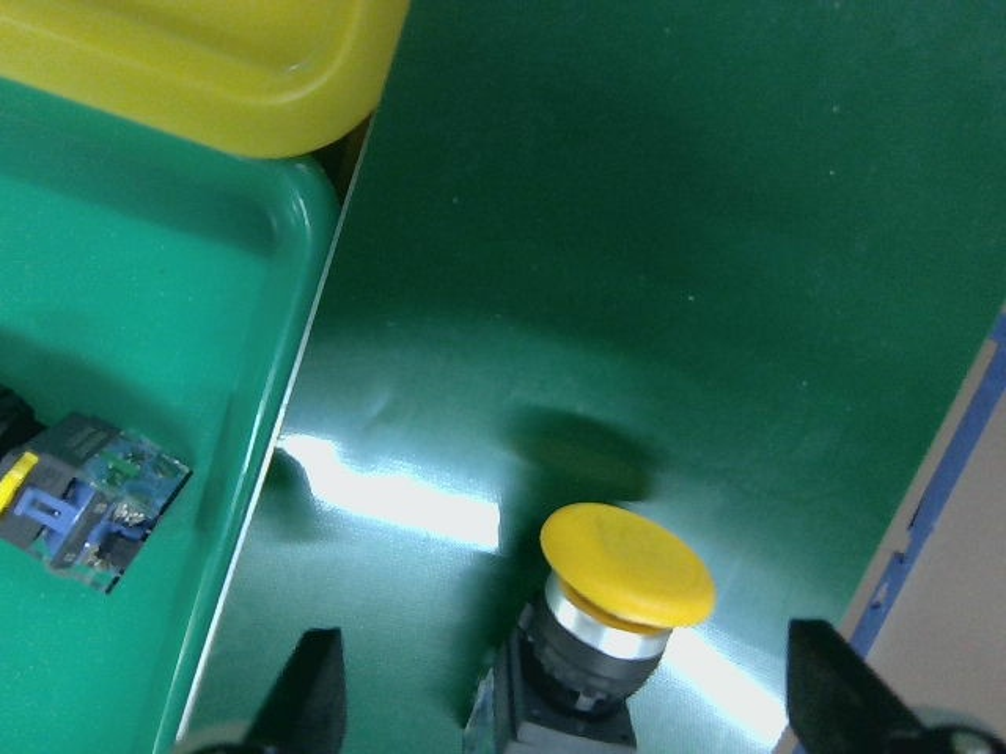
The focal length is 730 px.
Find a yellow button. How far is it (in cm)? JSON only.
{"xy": [623, 564], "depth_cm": 15.2}
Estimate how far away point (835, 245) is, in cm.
16.5
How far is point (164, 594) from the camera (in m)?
0.245
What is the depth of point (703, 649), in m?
0.187
